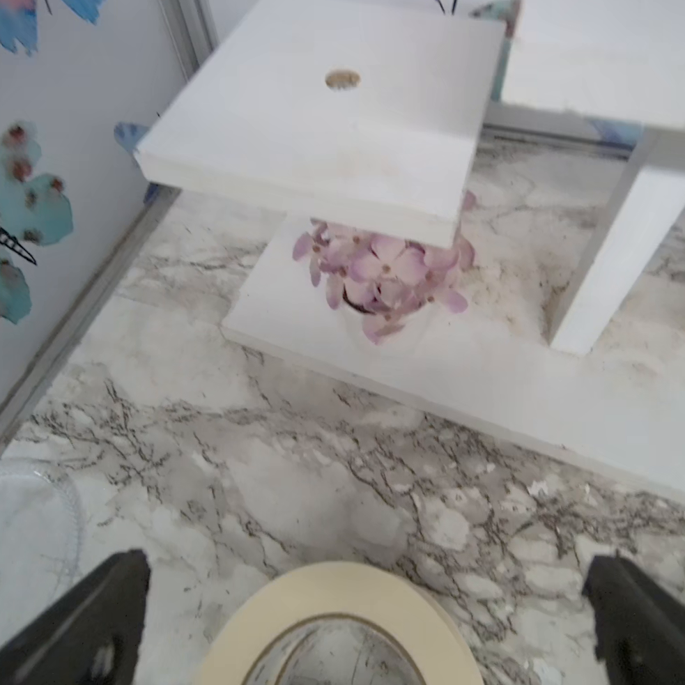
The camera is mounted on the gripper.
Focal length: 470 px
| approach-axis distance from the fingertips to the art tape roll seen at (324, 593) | 6.6 cm. |
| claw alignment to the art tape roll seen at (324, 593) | Left 1.7 cm / down 10.3 cm. |
